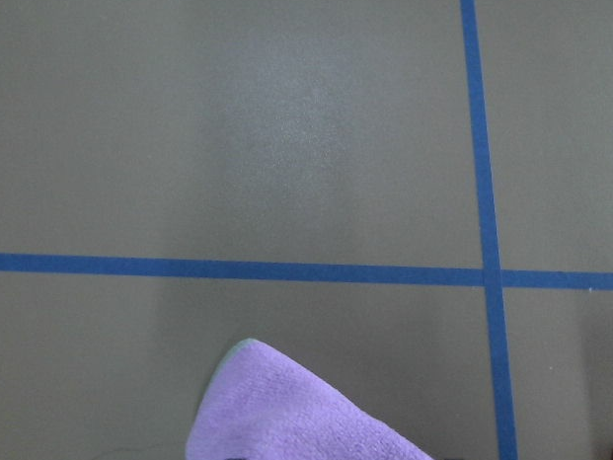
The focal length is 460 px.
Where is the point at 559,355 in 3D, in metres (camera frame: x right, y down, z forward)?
(0.137, 0.069, 0.248)

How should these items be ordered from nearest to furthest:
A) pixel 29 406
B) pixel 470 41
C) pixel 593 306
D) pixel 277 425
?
pixel 277 425
pixel 29 406
pixel 593 306
pixel 470 41

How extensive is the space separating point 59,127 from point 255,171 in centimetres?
12.0

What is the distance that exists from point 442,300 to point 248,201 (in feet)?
0.404

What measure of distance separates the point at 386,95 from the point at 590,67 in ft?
0.462

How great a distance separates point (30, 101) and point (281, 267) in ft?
0.606

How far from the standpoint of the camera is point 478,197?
0.892 feet

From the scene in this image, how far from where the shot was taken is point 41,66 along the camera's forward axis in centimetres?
28.4

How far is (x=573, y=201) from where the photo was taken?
274mm

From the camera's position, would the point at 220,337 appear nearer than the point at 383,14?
Yes

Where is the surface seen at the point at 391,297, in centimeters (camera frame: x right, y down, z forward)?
(4.7, 3.7, 25.3)

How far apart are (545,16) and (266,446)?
0.322 metres

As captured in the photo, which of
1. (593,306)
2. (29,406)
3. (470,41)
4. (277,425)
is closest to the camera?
(277,425)

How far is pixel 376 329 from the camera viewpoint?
0.813 feet

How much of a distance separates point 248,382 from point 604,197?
0.235 metres

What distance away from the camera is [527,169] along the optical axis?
27.9 centimetres

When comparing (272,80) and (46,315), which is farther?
(272,80)

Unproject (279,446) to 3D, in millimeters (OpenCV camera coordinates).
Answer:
(-10, 85, 179)

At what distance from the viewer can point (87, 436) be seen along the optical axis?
0.227m

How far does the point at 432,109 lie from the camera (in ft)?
0.944

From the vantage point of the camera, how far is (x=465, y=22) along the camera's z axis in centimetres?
30.8

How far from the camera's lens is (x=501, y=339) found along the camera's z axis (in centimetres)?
24.9
